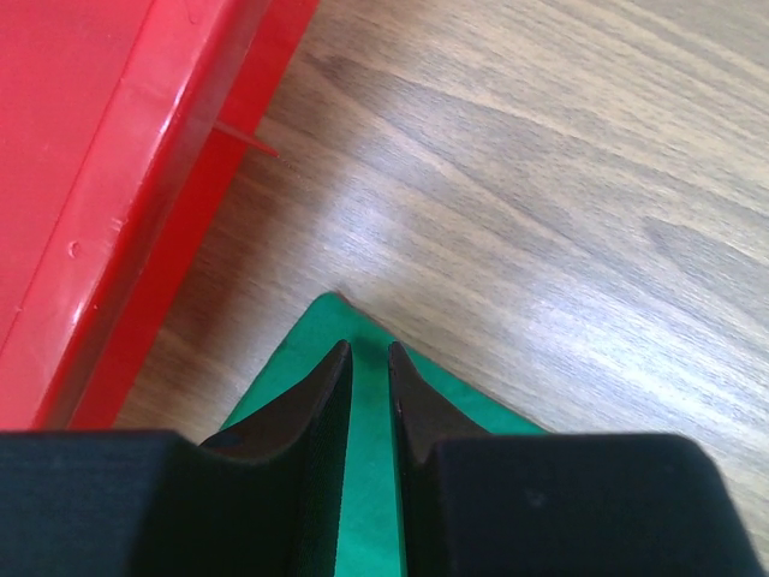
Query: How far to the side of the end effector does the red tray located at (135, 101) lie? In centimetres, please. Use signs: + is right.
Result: -3.8
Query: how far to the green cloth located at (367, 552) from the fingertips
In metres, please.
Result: 0.083
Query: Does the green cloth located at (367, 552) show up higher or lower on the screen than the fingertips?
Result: lower
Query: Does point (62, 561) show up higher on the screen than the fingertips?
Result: no
